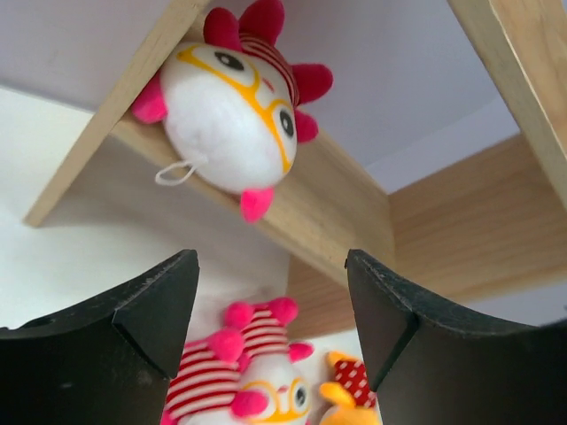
Is the toy at x=225, y=95 positioned to the left or right of the gripper in this frame?
[A] left
[B] right
-> A
